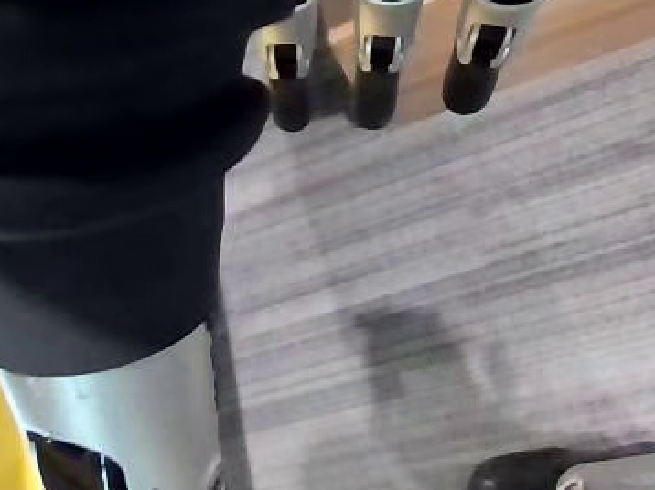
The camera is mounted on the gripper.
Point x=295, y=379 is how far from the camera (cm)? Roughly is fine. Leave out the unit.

64

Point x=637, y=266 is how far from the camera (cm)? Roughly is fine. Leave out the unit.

55

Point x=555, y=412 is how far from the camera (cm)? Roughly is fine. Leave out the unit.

55

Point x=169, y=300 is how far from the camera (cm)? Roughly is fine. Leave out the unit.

8

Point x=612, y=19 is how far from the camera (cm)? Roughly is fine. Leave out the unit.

56

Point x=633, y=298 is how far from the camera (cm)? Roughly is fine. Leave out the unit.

55

